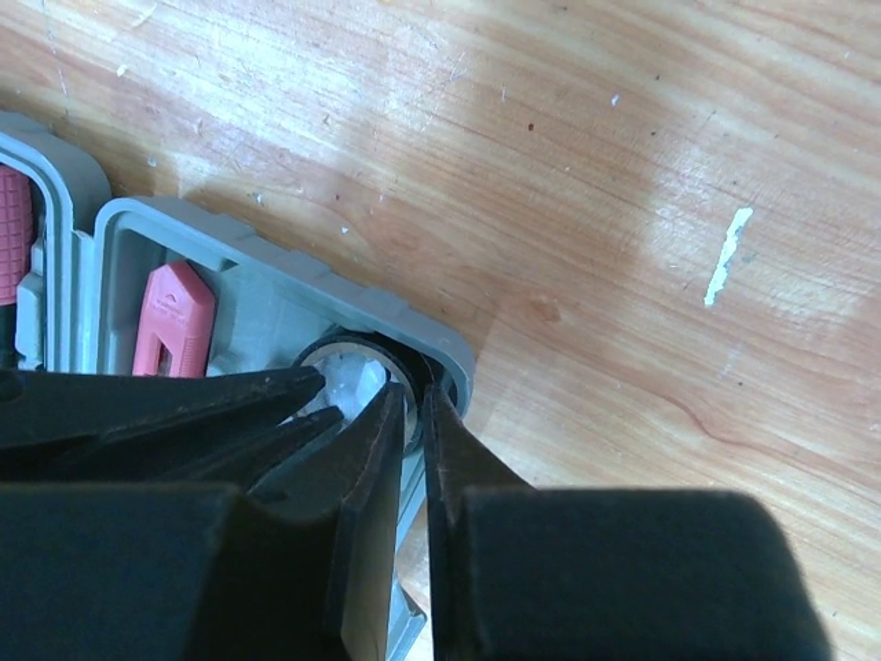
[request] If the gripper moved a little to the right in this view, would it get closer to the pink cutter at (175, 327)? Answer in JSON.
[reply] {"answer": "no"}
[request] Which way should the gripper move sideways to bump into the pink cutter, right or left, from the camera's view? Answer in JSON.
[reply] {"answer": "left"}
